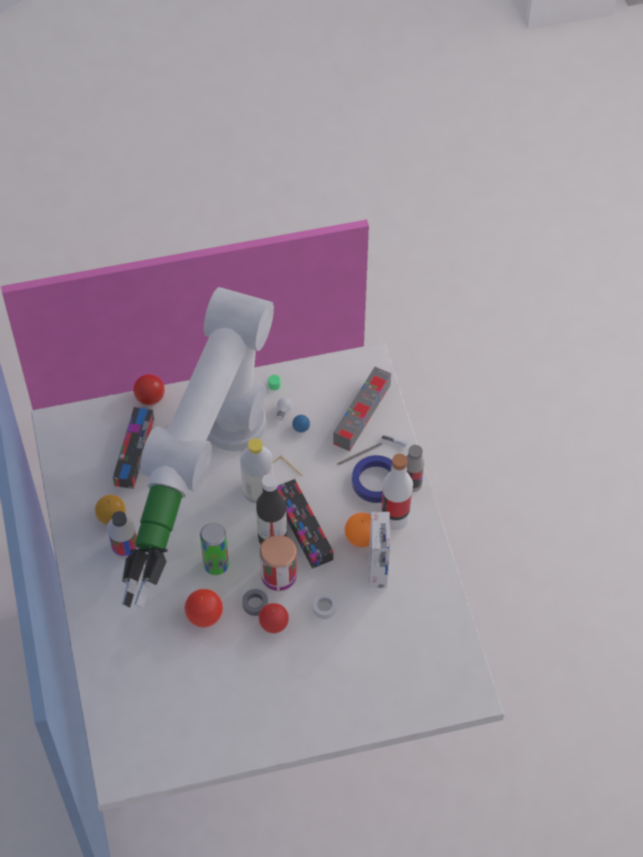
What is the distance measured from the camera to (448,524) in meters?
4.468

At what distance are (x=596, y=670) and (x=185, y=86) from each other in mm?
2384

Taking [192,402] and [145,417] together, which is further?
[145,417]

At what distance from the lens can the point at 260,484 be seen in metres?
3.404

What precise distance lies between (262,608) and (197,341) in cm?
83.3

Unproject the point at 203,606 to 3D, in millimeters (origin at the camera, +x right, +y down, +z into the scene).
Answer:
(-236, 354, 3255)

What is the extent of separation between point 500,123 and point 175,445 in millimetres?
2430

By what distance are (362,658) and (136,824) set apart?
1.042 m

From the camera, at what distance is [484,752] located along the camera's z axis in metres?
4.108

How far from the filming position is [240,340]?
3.305m

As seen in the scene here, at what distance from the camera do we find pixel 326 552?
335.6 cm

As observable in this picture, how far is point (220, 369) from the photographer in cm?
328.8

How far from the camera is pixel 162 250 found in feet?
16.367

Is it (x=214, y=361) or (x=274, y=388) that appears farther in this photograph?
(x=274, y=388)

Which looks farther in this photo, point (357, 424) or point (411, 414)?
point (411, 414)

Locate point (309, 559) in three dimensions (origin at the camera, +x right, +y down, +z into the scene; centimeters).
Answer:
(-2.5, 27.0, 337.1)

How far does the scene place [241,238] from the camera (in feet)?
16.452
